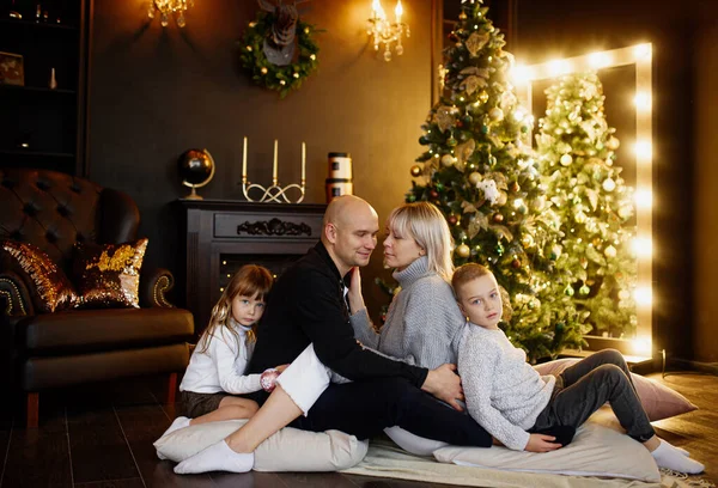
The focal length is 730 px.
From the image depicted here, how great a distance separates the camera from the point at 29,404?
133 inches

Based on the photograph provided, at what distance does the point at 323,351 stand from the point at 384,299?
3.43 metres

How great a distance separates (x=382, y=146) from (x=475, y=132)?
145cm

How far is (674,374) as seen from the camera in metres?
4.96

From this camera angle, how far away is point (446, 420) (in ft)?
8.56

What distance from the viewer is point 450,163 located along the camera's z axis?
4676mm

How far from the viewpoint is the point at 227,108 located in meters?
5.53

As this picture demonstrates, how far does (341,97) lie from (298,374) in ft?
12.3

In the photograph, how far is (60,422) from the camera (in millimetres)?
3439

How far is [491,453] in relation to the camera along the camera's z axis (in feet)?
8.54

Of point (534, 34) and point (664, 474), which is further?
point (534, 34)

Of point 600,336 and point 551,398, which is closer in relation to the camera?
point 551,398

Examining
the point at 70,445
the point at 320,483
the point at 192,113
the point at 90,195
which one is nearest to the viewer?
the point at 320,483

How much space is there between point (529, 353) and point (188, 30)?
3.35m

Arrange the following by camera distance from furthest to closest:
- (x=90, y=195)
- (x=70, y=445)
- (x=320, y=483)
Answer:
(x=90, y=195) > (x=70, y=445) > (x=320, y=483)

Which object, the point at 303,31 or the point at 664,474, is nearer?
the point at 664,474

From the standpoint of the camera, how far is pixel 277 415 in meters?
2.60

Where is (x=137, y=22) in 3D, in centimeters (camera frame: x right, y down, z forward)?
(-158, -158, 523)

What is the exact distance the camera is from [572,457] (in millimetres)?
2561

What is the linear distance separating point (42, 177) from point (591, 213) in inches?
152

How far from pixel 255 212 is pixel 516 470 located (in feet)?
10.2

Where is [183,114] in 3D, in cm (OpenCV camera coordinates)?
(-129, -95, 540)

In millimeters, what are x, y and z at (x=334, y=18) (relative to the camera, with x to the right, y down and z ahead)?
(-198, -1819, 5922)
